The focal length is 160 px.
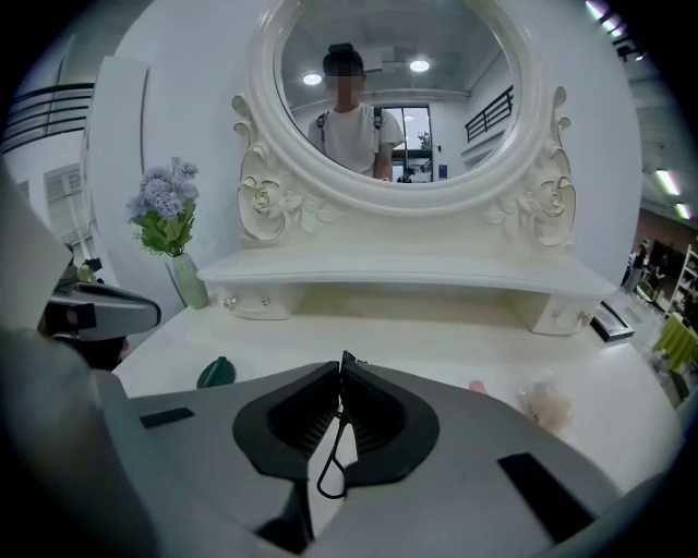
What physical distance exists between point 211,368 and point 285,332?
11.1 cm

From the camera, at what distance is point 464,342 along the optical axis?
0.179 metres

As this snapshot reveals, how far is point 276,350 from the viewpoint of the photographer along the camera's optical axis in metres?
0.202

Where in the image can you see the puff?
(550,405)

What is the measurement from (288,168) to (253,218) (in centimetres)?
12.5

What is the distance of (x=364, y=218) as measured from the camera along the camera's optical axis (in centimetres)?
25.6

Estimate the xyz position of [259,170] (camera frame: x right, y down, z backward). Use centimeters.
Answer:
(-16.0, -20.8, -25.3)

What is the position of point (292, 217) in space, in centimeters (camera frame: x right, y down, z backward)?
(-9.5, -11.8, -28.4)

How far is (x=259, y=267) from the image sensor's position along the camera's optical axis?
227mm

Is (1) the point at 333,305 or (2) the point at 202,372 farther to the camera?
(1) the point at 333,305

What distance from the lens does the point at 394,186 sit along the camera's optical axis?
214 mm

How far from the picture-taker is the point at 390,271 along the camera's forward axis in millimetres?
174

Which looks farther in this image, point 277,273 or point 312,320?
point 312,320

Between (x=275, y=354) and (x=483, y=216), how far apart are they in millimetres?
366

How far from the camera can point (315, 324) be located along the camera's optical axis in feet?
0.801

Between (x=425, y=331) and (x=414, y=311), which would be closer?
(x=425, y=331)

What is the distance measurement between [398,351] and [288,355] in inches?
5.39

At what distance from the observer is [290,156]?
0.222 metres
